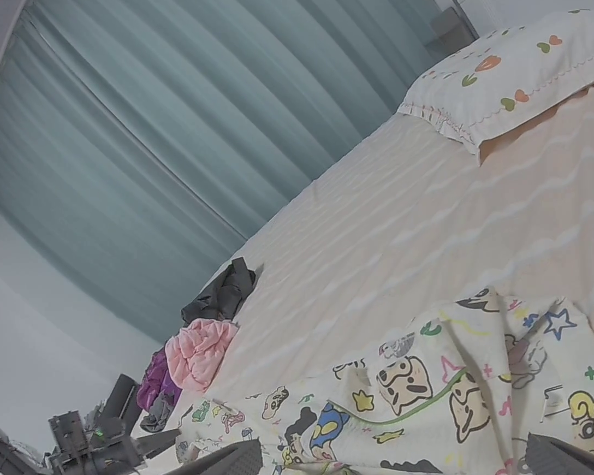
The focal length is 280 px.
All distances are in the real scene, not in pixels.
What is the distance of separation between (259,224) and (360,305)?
1.576m

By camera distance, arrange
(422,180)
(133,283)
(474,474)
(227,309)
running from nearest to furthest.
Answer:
1. (474,474)
2. (422,180)
3. (227,309)
4. (133,283)

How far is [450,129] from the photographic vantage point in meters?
0.463

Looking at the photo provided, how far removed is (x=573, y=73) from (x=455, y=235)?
0.339 metres

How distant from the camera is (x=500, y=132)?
0.331m

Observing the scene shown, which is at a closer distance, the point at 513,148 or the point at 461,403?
the point at 461,403

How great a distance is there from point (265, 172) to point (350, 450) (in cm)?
164.7

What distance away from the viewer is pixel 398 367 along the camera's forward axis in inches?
7.03

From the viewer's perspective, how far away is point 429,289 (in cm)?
25.9

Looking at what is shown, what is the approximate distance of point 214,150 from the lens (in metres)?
1.697

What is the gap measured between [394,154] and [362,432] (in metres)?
0.665

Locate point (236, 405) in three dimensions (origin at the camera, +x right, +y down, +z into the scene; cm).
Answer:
(-10.7, 24.8, 39.6)

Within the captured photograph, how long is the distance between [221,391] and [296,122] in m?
1.383

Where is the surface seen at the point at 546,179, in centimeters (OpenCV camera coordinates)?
(25.7, -7.8, 22.9)

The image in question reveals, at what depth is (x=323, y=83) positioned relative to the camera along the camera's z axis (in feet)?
4.687

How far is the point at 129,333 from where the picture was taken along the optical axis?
257.3 centimetres

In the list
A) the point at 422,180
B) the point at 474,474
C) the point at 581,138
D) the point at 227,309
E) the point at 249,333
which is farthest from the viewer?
the point at 227,309

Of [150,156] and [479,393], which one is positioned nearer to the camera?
[479,393]

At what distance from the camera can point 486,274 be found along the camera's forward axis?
0.696 feet

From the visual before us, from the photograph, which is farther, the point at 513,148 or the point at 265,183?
the point at 265,183

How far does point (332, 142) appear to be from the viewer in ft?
5.116

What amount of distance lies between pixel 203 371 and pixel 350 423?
0.491 metres

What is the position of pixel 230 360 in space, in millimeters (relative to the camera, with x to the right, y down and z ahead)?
(-151, 249, 575)
